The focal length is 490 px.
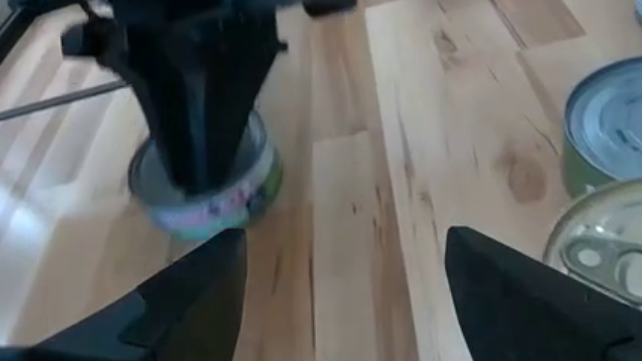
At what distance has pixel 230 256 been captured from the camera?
3.47 inches

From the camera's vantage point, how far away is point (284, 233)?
0.263 meters

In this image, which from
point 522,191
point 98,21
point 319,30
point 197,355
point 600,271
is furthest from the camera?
point 319,30

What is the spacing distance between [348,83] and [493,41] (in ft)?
0.326

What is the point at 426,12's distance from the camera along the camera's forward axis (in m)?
0.364

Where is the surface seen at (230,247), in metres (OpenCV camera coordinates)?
(-0.017, 0.012, 0.091)

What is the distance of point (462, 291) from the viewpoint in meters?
0.098

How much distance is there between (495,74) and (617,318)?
0.840 feet

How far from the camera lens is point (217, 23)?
8.25 inches

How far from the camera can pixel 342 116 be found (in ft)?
1.023

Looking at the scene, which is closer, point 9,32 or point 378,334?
point 378,334

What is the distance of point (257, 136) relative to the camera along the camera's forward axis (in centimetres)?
26.6

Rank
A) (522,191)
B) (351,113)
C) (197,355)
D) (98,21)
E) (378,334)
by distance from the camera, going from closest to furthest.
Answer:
(197,355)
(378,334)
(522,191)
(98,21)
(351,113)

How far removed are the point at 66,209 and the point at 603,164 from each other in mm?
317

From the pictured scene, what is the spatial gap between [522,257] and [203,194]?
192 millimetres

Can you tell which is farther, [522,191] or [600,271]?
[522,191]

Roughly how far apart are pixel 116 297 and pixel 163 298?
221 mm

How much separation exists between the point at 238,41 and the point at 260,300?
12.4 cm

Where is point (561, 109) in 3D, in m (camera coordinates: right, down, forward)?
(0.131, -0.039, 0.266)

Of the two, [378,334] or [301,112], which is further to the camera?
[301,112]

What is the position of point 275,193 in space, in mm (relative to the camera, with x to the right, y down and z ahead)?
(-26, 7, 279)

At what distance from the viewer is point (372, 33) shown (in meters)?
0.366

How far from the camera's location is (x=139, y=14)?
0.730 feet
